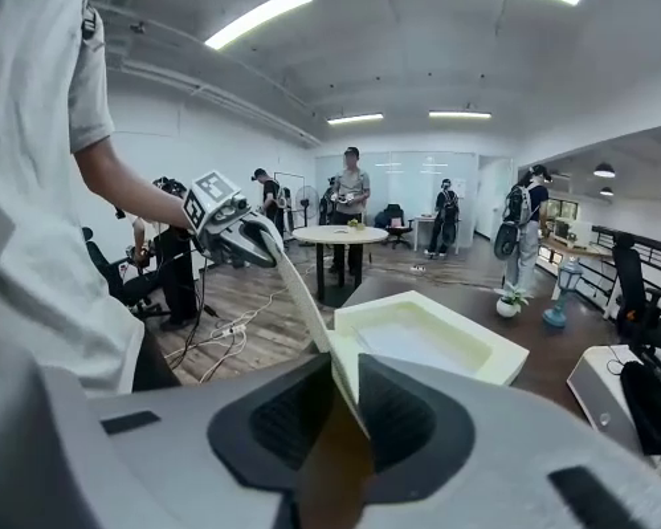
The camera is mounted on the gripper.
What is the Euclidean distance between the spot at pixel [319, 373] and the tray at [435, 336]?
about 38 cm
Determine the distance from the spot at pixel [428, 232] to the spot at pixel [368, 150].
about 268 cm
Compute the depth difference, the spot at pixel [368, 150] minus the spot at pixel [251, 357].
about 340 cm
